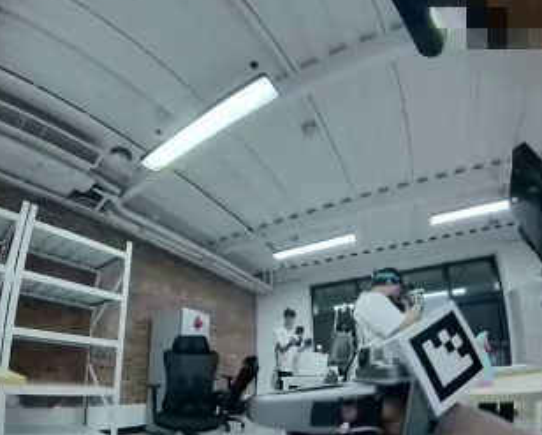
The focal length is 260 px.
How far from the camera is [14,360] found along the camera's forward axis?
4.281 ft

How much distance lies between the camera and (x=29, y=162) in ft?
6.07

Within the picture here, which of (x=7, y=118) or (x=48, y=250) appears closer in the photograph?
(x=7, y=118)

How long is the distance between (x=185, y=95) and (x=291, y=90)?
81.8 cm

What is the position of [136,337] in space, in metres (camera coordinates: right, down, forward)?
(-1.547, 1.371, 2.621)

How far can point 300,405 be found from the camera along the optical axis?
0.531ft

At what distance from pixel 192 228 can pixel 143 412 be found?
2.74m

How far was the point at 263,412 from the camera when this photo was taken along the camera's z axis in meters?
0.16

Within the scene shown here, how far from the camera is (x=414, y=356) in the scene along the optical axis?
169mm

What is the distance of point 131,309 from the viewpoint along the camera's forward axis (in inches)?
107.00

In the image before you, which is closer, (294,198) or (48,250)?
(48,250)

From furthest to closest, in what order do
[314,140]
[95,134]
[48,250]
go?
1. [314,140]
2. [95,134]
3. [48,250]

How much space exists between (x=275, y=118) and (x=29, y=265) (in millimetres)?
2670

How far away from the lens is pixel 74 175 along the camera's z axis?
84.27 inches

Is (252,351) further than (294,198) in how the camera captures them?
Yes

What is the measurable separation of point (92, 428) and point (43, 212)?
7.570ft

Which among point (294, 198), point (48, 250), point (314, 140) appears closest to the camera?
point (48, 250)

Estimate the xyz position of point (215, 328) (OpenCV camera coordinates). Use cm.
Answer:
(-85.5, 181.6, 410.5)

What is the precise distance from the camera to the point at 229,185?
326.6 centimetres

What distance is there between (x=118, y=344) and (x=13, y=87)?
7.824 feet

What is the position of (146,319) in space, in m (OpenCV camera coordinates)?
(-1.507, 1.229, 2.876)

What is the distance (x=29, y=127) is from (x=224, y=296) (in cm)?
392.3

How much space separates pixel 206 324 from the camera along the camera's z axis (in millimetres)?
3000
